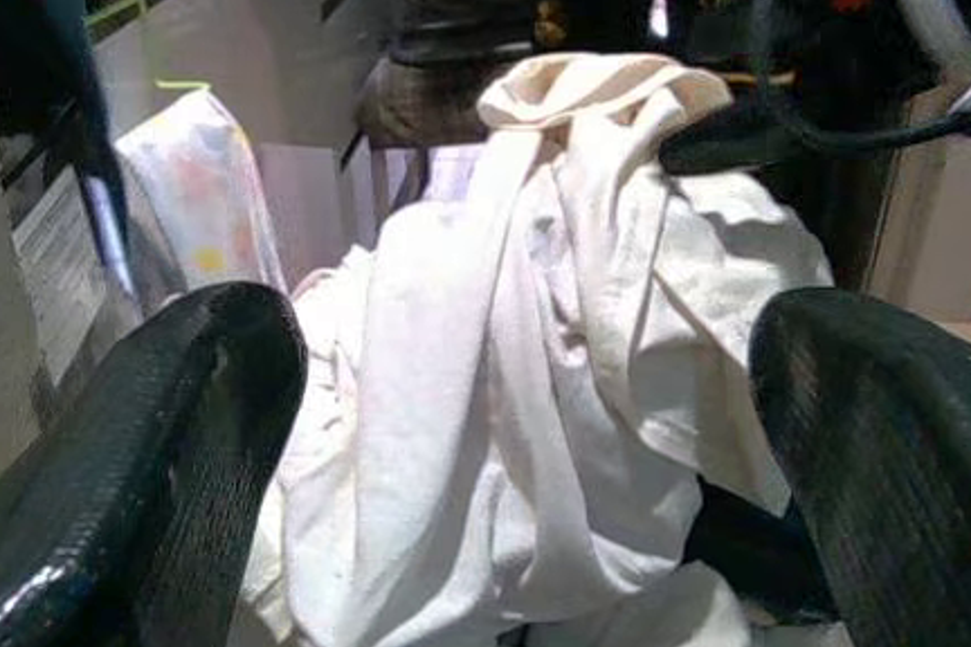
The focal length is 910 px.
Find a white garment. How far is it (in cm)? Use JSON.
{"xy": [529, 376], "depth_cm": 36.3}
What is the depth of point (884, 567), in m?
0.07
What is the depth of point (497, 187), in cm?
40.4
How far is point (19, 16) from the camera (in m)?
0.30
